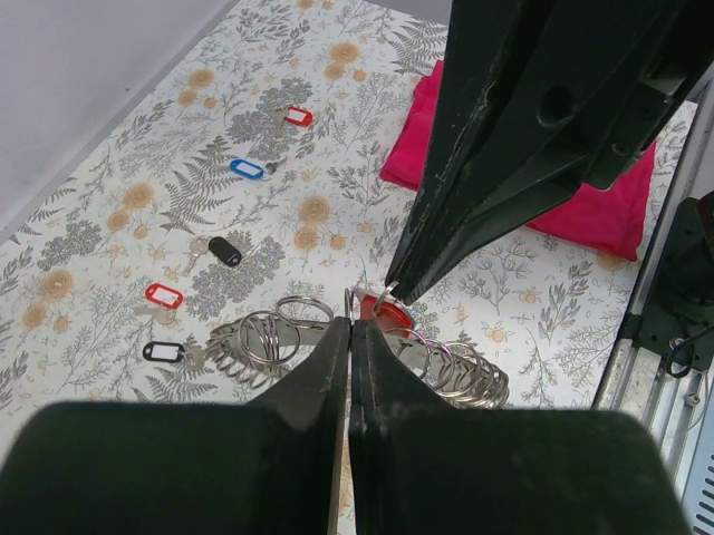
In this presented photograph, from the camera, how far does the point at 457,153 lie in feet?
0.407

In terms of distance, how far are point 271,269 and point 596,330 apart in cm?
36.4

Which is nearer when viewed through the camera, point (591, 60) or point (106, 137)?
point (591, 60)

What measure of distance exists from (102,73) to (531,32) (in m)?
0.684

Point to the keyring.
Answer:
[262,337]

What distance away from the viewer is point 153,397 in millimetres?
459

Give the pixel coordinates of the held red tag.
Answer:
(379, 317)

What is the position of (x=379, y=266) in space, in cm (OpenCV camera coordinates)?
(2.3, -0.7, 50.3)

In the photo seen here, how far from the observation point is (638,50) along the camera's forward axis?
0.103 meters

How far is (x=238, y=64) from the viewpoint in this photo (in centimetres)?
65.8

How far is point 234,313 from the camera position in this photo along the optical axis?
0.491 m

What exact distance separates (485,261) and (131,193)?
463 millimetres

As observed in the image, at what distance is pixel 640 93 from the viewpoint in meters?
0.117

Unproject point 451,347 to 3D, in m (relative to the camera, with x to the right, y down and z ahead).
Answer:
(0.096, 0.078, 0.458)

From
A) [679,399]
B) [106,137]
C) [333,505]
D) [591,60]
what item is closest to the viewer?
[333,505]

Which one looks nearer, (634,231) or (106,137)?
(634,231)

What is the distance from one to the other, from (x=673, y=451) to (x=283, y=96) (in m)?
0.626

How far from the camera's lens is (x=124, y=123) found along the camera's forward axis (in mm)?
624

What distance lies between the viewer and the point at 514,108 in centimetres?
11.1
